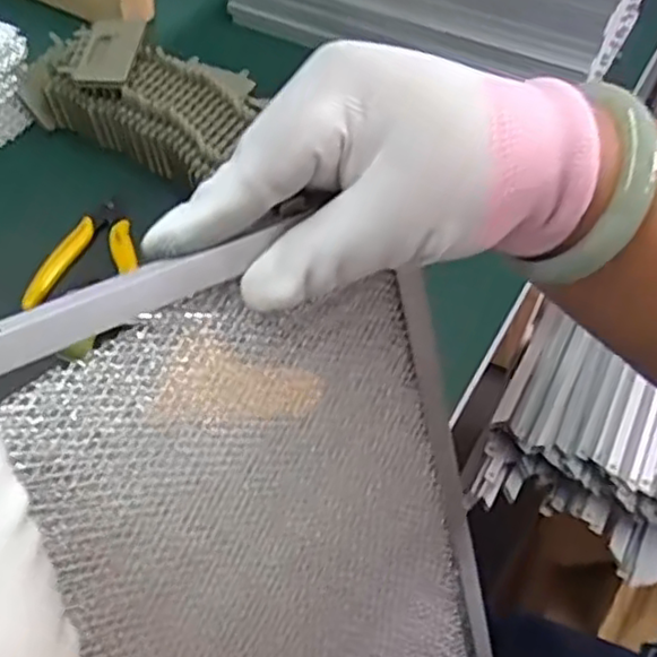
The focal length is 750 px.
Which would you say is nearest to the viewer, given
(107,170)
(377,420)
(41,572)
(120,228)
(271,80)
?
(41,572)

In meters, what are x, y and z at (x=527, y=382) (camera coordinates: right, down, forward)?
(0.157, 0.043, 0.611)

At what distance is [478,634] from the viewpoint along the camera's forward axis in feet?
1.344

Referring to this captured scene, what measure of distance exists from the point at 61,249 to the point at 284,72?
0.360m

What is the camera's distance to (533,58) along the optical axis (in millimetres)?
611

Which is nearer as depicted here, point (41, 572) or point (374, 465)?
point (41, 572)

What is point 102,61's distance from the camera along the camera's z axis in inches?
23.12

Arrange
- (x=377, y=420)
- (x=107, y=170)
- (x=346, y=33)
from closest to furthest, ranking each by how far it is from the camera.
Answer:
(x=377, y=420) → (x=107, y=170) → (x=346, y=33)

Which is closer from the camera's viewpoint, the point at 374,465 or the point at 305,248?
the point at 305,248

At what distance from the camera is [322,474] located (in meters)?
0.300

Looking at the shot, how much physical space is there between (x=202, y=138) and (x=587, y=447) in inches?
14.55

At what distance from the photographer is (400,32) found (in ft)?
2.111

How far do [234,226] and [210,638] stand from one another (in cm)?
15.7

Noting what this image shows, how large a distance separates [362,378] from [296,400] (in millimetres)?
32

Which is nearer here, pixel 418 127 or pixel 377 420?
pixel 418 127

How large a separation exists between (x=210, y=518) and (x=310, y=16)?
1.748 ft

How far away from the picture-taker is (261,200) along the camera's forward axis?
9.20 inches

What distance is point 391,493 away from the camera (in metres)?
0.334

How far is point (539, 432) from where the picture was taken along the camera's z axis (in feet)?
1.993

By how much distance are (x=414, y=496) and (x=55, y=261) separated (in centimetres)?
30.8

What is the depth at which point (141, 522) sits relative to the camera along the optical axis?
10.17 inches

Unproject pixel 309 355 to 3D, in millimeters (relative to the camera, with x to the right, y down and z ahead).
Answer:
(-8, 10, 279)

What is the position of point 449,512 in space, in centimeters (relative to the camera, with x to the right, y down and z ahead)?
(5.8, 8.9, 36.4)
